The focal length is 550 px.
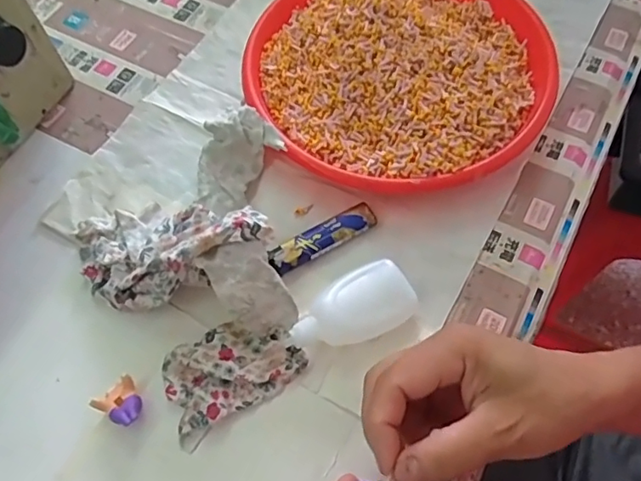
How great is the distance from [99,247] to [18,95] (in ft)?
0.480

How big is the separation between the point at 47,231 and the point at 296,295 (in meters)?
0.188

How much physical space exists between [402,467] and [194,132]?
0.294 meters

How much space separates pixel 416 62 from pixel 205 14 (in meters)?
0.216

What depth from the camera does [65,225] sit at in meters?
0.396

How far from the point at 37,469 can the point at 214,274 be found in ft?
0.501

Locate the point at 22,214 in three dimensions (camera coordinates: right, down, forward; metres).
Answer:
(-0.217, -0.019, 0.399)

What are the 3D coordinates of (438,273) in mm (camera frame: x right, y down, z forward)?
(80, 22, 374)

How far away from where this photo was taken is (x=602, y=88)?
440 millimetres

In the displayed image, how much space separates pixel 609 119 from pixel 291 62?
256 millimetres

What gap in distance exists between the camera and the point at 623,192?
58.2 cm

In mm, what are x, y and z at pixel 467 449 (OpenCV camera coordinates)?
(69, 98, 257)

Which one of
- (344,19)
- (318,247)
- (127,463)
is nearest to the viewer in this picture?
(127,463)

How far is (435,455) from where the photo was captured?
0.846ft

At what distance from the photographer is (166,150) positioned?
0.425 metres

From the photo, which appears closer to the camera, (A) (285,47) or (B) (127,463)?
(B) (127,463)

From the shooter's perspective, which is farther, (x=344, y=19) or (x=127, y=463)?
(x=344, y=19)

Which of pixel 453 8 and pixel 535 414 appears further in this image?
pixel 453 8

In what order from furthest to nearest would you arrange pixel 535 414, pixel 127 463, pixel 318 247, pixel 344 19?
pixel 344 19
pixel 318 247
pixel 127 463
pixel 535 414

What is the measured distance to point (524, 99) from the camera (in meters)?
0.410

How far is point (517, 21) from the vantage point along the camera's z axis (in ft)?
1.457

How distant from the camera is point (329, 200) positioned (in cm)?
40.1

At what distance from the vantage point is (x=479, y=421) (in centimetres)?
26.1
